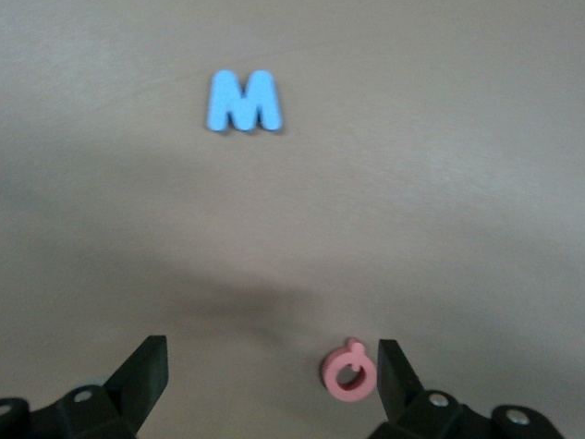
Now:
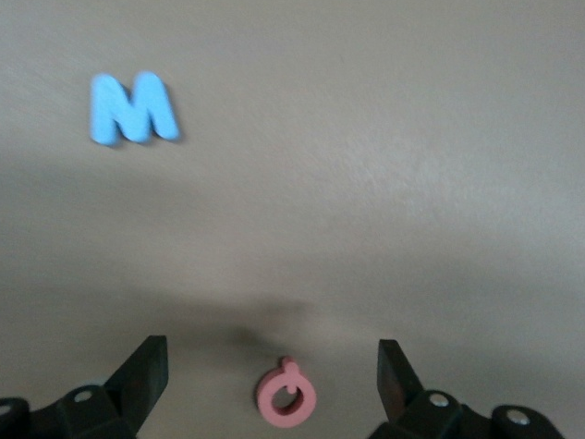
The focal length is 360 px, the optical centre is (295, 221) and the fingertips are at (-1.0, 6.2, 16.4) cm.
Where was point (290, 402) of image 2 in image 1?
[352, 379]
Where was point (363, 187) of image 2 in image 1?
[440, 188]
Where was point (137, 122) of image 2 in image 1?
[247, 113]
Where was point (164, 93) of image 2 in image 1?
[273, 89]
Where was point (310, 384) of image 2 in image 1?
[373, 364]
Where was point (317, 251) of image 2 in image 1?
[390, 244]
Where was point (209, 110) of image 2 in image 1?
[309, 106]
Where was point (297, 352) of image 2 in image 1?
[360, 335]
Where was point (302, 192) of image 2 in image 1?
[383, 188]
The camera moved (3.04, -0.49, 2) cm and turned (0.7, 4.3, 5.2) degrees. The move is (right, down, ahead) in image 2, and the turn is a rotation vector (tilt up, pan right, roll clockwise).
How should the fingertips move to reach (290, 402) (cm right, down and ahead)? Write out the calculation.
Same point in image 1: (352, 379)
Lens distortion: small
Corrected for the turn = (352, 379) rotated by (-0.7, -4.3, -5.2) degrees = (339, 378)
Parallax in x = 339 − 290 = 49 px
Pixels from centre = 339 − 295 = 44 px
Depth = (focal length × move right − pixels from centre × move ahead) / parallax = (360 × 3.04 − 44 × 2) / 49 = (1094.4 − 88) / 49 = 1006.4 / 49 = 20.5 cm
Right of the camera = (x − centre x) × depth / focal length = (290 − 295) × 20.5 / 360 = -0.3 cm
Down from the camera = (y − centre y) × depth / focal length = (402 − 221) × 20.5 / 360 = 10.3 cm
From the fingertips = (right, down, depth) − fingertips = (-0.3, 10.3, 20.5) − (-1.0, 6.2, 16.4) = (0.7, 4.1, 4.1) cm
Would closing now pinch that exact spot? no
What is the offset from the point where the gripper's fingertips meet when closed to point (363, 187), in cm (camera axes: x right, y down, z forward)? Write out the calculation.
Same point in image 1: (440, 188)
Lens distortion: small
Corrected for the turn = (440, 188) rotated by (-0.7, -4.3, -5.2) degrees = (406, 182)
Parallax in x = 406 − 363 = 43 px
Pixels from centre = 406 − 295 = 111 px
Depth = (focal length × move right − pixels from centre × move ahead) / parallax = (360 × 3.04 − 111 × 2) / 43 = (1094.4 − 222) / 43 = 872.4 / 43 = 20.3 cm
Right of the camera = (x − centre x) × depth / focal length = (363 − 295) × 20.3 / 360 = 3.8 cm
Down from the camera = (y − centre y) × depth / focal length = (187 − 221) × 20.3 / 360 = -1.9 cm
From the fingertips = (right, down, depth) − fingertips = (3.8, -1.9, 20.3) − (-1.0, 6.2, 16.4) = (4.8, -8.1, 3.9) cm
Would closing now pinch that exact spot? no
